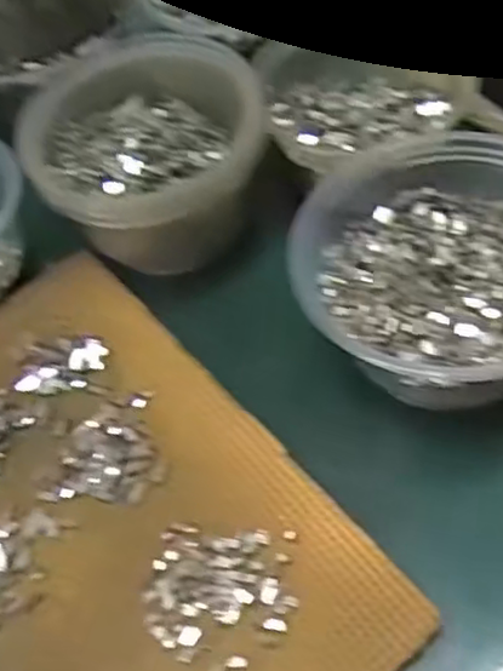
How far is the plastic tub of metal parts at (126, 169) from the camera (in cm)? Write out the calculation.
Edge pixels: (13, 145), (268, 145)
Physical size ≈ 12.9 cm
Apparent size = 268 − 13 = 255 px
Focal length ≈ 820 px
Depth = focal length × physical size ÷ apparent size = 820 × 12.9 ÷ 255 = 41.5 cm
